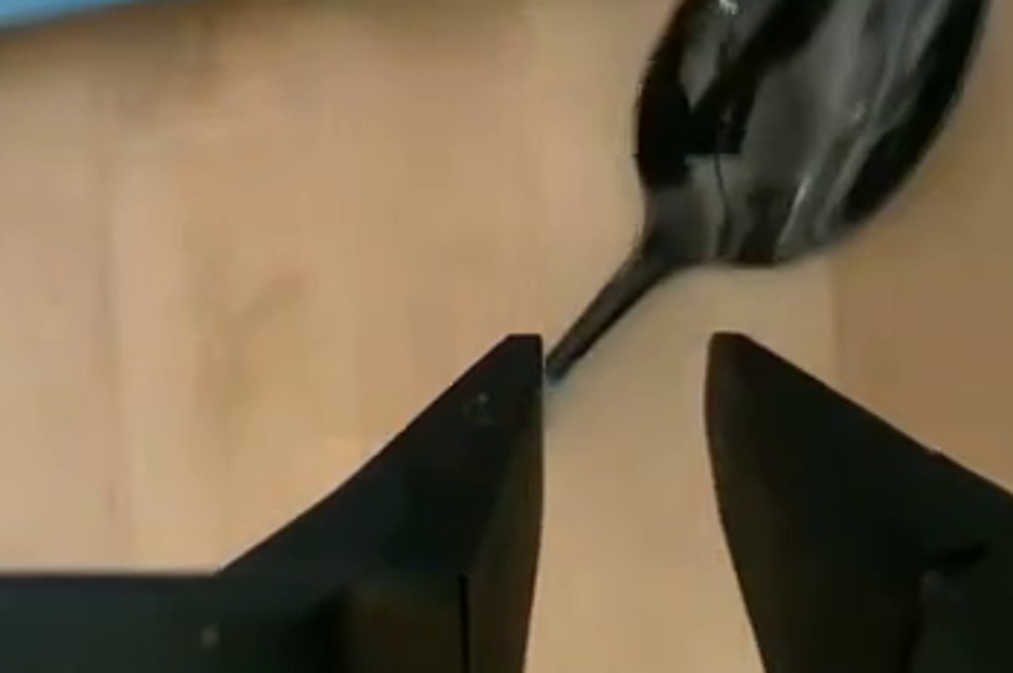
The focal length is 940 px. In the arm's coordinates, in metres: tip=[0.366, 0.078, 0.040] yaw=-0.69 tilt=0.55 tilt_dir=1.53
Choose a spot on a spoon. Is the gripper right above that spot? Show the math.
Spoon: pixel (819, 39)
Going straight down, the gripper lands at: (720, 358)
Offset right in the image: about 0.018 m
Offset up in the image: about 0.050 m
Image right, in the arm's axes = (cos(yaw), sin(yaw)) = (cos(-0.69), sin(-0.69)) = (0.771, -0.637)
Image up, in the arm's axes = (-sin(yaw), cos(yaw)) = (0.637, 0.771)
Move = offset right * image right + offset up * image up = 0.018 * (0.771, -0.637) + 0.050 * (0.637, 0.771) = (0.046, 0.027) m
Goal = tip + move = (0.366, 0.078) + (0.046, 0.027) = (0.412, 0.105) m
Distance to move = sqrt(0.046^2 + 0.027^2) = 0.053 m
Lined up (within 0.02 m)? 0.053 >= 0.02, so no
